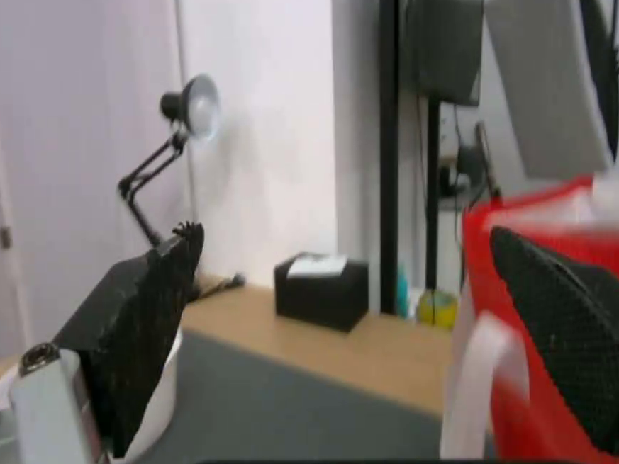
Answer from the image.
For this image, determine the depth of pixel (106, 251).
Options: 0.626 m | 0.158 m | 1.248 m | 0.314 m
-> 1.248 m
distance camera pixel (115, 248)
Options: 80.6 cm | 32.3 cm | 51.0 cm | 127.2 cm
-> 127.2 cm
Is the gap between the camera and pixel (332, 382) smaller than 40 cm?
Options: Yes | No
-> No
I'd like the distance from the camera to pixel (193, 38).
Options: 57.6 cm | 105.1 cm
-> 105.1 cm
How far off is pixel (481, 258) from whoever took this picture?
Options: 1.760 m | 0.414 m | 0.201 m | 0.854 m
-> 0.201 m
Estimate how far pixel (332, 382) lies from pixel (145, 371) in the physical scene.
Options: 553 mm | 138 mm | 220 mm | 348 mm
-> 553 mm
